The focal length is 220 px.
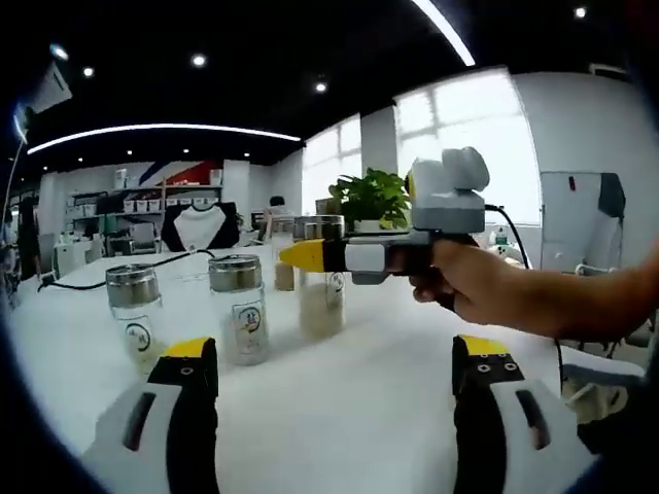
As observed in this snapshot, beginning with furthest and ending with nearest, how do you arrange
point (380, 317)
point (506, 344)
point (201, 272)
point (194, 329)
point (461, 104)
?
point (461, 104) > point (201, 272) > point (380, 317) > point (194, 329) > point (506, 344)

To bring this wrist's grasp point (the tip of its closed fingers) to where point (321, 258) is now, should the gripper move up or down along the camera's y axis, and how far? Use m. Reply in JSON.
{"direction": "up", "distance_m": 0.040}

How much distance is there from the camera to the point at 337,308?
0.691ft

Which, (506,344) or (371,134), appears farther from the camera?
(371,134)

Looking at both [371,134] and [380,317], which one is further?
[371,134]

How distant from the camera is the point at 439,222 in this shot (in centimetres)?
15.3

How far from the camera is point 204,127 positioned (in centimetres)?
272.0

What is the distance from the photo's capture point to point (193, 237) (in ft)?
3.189

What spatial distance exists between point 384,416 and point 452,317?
18.3 centimetres

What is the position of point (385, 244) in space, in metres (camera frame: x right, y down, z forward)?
(0.036, -0.001, 0.155)

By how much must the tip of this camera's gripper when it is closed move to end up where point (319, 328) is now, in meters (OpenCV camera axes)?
(-0.015, 0.035, 0.087)

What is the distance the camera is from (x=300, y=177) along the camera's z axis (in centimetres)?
444.8

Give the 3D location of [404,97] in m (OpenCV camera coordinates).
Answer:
(0.932, -2.045, 2.364)

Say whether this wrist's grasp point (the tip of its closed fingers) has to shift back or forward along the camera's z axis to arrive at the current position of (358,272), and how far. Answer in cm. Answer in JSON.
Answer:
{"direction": "forward", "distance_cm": 3.9}

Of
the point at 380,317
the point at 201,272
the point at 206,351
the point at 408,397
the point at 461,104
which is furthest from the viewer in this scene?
the point at 461,104

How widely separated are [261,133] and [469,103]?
10.915ft

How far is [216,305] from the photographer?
145 millimetres

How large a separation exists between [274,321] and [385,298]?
0.571 feet

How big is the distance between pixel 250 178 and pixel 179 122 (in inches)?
106.00

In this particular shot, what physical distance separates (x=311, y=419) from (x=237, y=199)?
17.503 ft

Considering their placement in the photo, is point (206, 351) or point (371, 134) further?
point (371, 134)

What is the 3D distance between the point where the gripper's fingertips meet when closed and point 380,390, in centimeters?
6.3

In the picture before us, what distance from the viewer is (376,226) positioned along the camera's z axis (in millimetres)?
882

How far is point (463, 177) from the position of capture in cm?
13.9

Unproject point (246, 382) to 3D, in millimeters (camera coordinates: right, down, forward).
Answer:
(-68, 103, 129)

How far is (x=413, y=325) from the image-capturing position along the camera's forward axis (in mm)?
229

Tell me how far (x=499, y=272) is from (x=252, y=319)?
0.621 ft
